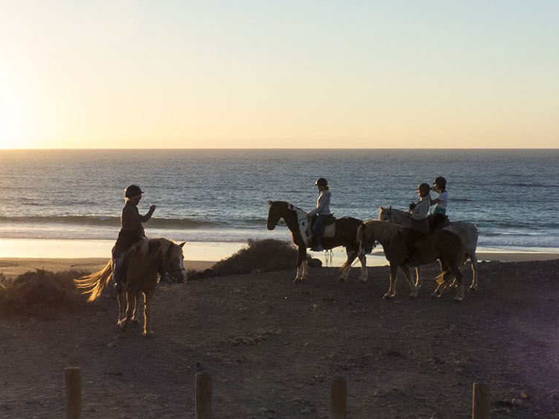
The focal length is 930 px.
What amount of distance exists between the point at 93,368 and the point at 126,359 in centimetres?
67

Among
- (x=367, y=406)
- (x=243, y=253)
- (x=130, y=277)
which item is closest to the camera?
(x=367, y=406)

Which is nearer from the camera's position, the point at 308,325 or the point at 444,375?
the point at 444,375

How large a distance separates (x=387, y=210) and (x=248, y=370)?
5.89m

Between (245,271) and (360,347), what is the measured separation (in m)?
7.84

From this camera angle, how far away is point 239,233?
53.5 metres

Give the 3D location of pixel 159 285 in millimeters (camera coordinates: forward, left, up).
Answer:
(20297, 2659, -1683)

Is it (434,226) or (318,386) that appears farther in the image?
(434,226)

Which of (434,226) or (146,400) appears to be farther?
(434,226)

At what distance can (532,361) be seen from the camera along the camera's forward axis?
14.2 metres

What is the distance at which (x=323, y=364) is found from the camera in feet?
46.5

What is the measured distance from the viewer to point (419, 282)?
19.9 metres

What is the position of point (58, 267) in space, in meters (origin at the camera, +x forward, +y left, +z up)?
(34.72, 8.39, -2.20)

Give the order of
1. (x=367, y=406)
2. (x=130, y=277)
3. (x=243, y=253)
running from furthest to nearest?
1. (x=243, y=253)
2. (x=130, y=277)
3. (x=367, y=406)

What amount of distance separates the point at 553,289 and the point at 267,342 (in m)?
7.31

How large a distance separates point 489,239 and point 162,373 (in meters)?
42.0

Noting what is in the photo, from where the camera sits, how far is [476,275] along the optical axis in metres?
20.5

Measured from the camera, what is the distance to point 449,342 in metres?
15.1

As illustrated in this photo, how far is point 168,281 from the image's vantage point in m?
15.9

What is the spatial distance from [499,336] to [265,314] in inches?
169

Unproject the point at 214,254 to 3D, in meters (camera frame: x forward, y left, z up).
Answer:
(40.96, 2.90, -2.02)

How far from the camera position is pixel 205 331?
16.3m

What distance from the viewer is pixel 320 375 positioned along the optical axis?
13647mm
